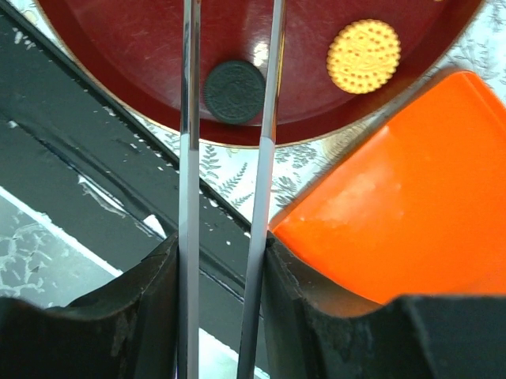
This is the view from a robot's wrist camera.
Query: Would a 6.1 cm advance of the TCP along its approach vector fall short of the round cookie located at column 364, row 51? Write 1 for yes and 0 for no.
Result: 1
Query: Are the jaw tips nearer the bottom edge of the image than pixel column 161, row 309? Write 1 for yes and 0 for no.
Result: 0
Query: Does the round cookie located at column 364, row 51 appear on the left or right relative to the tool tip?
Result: right
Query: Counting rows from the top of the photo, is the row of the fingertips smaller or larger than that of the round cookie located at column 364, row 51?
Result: larger
